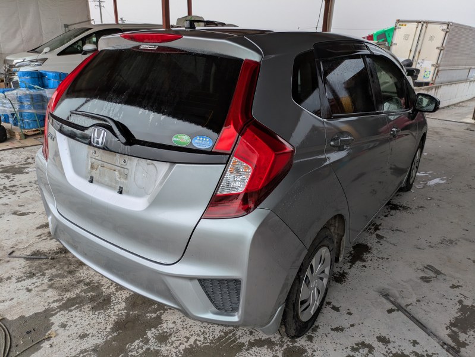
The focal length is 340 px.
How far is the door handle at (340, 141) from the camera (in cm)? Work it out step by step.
Opposite edges: (329, 144), (354, 138)
True size ≈ 11.2 cm
Size in the image = √((354 − 329)² + (144 − 138)²) = 26 px
Distance = focal length × true size ÷ size in the image = 340 × 11.2 ÷ 26 = 146.5 cm
